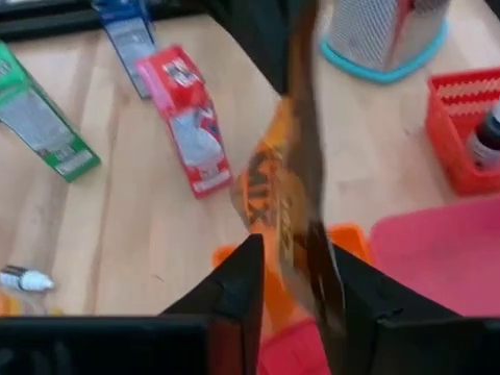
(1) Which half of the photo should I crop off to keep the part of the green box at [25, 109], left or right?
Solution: right
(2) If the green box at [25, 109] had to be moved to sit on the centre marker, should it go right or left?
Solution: right
